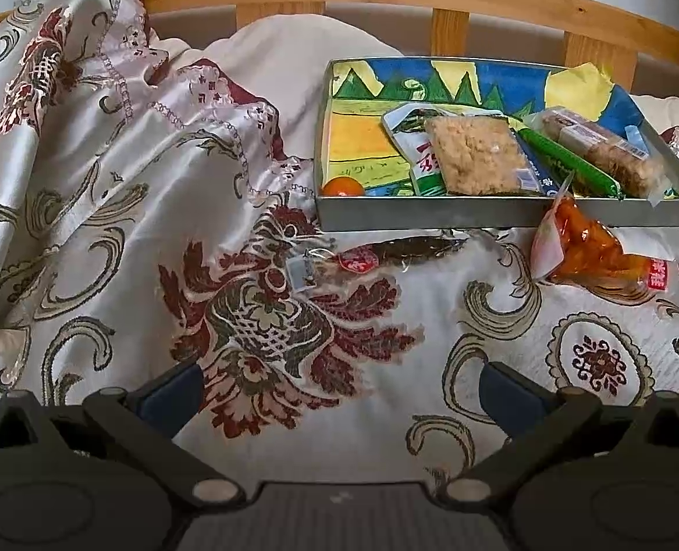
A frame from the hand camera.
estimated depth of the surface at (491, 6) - 44.9 cm
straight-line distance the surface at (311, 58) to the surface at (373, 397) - 39.5 cm
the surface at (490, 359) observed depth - 22.8 cm
